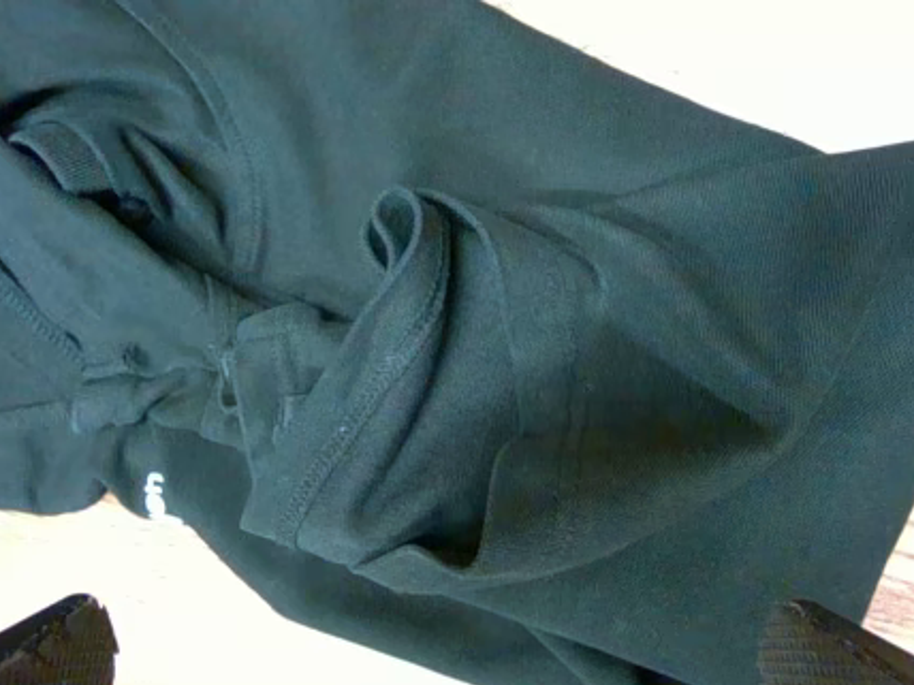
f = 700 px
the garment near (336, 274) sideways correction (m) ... left: 0.035
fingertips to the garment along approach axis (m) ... 0.161
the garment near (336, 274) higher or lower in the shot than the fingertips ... higher
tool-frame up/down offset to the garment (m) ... up: 0.005
